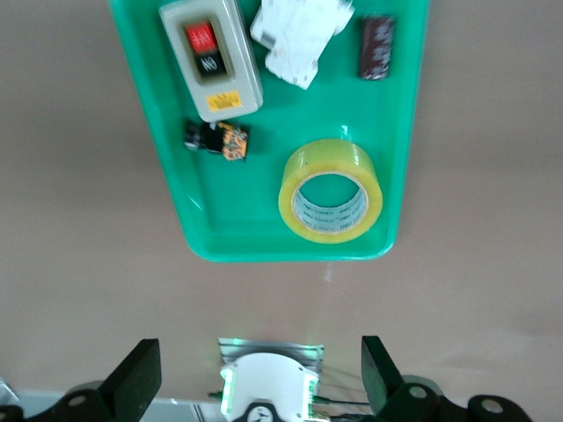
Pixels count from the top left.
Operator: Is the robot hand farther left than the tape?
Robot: Yes.
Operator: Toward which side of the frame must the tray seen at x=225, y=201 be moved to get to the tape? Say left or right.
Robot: Right.
